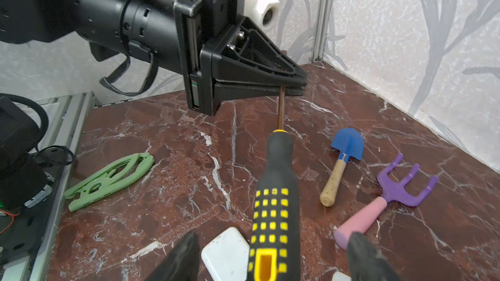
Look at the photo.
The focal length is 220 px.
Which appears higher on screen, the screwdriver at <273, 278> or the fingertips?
The fingertips are higher in the frame.

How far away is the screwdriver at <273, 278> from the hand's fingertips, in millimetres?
19 millimetres in a straight line.

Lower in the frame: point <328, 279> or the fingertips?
Point <328, 279> is lower in the frame.

